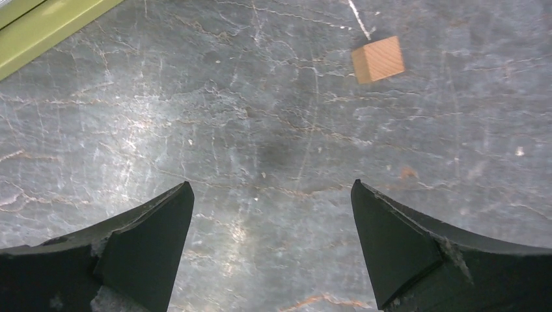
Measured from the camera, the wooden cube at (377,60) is 22.9 cm away.
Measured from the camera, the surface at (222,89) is 24.7 cm away.
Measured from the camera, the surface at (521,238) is 30.8 cm away.
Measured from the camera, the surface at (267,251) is 27.7 cm away.
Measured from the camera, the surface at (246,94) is 25.1 cm away.
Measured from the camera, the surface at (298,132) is 26.1 cm away.
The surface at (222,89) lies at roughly 24.8 cm from the camera.
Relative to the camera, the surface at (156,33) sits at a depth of 23.5 cm.
